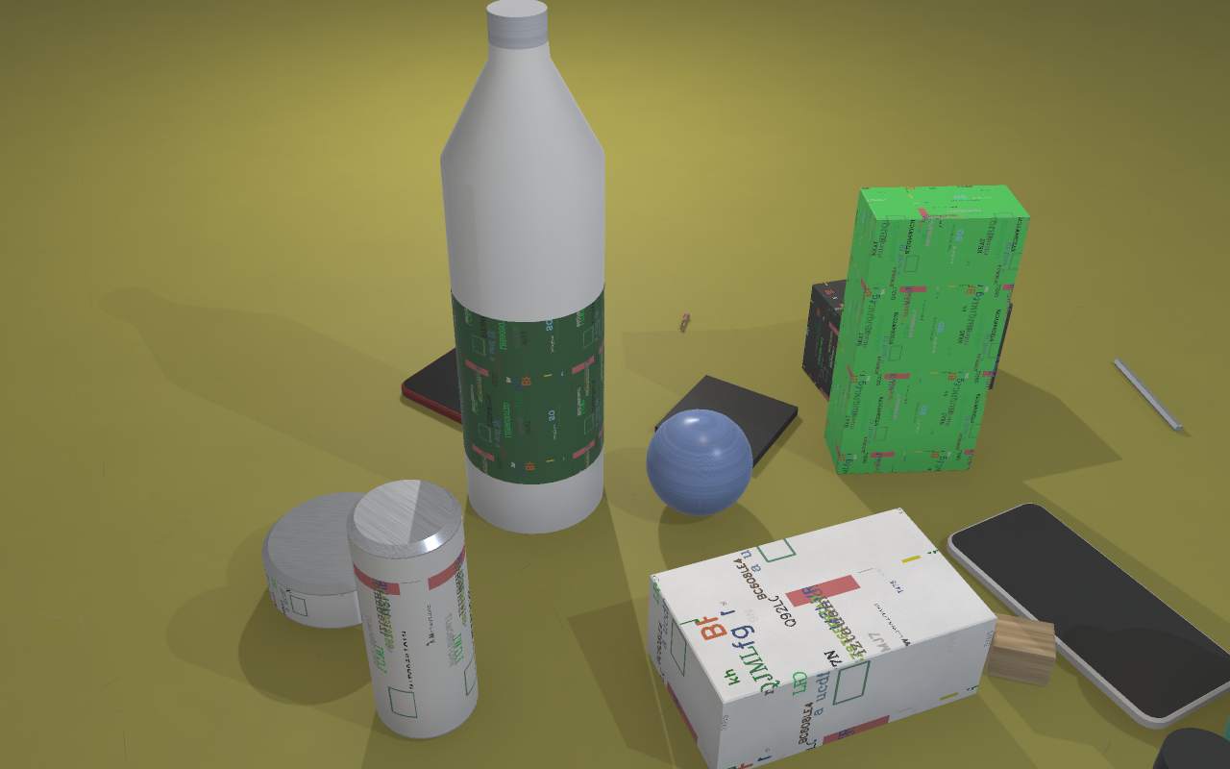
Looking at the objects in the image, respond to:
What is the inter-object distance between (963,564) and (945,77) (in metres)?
0.846

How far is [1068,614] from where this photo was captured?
0.650m

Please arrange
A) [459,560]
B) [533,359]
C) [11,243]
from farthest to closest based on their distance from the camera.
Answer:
[11,243]
[533,359]
[459,560]

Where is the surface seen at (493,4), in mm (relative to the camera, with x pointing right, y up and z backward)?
(-61, 189, -572)

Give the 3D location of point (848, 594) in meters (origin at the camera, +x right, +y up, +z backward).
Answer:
(0.120, -0.108, -0.590)

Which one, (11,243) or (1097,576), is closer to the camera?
(1097,576)

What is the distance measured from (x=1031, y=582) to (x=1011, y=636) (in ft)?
0.223

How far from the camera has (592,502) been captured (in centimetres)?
72.4

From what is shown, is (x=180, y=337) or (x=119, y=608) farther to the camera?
(x=180, y=337)

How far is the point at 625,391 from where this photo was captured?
83.6 centimetres

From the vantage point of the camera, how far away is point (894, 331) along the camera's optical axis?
697 mm

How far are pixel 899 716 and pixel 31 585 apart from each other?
499 mm

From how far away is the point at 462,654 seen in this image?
0.565 m

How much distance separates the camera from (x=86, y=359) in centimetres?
86.4

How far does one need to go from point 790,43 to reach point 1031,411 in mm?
785

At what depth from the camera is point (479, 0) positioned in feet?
5.223

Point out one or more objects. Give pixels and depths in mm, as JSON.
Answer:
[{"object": "ball", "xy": [699, 462], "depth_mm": 685}, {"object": "can", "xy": [415, 606], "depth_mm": 527}]

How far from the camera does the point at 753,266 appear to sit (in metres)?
0.989
